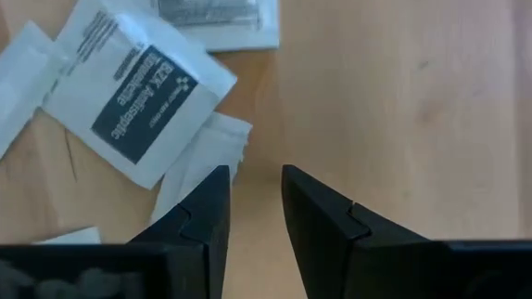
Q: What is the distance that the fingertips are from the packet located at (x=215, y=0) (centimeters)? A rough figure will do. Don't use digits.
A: Six centimetres
